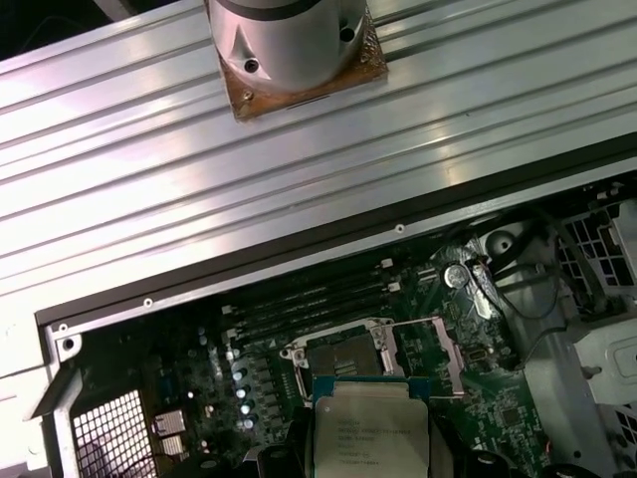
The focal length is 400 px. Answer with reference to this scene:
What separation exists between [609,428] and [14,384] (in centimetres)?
43.6

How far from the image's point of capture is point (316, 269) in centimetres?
35.2

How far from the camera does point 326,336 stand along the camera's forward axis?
343 millimetres

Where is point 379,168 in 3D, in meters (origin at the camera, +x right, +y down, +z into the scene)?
(0.058, -0.071, 0.380)

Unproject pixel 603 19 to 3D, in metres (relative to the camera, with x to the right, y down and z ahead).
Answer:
(0.278, -0.218, 0.383)

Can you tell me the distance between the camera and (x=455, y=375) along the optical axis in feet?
0.94

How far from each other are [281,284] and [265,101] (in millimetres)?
180

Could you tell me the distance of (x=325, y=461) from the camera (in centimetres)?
15.0

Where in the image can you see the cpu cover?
[434, 351]

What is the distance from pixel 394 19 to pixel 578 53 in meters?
0.18

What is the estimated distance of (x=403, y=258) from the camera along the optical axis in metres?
0.34

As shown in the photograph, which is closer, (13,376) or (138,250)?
(13,376)

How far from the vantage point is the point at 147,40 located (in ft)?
1.35

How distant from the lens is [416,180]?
1.231ft

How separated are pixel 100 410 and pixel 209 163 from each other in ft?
0.77

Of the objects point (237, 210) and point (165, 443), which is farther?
point (237, 210)

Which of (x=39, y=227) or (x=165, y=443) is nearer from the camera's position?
(x=165, y=443)

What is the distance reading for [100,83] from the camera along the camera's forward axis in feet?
1.34
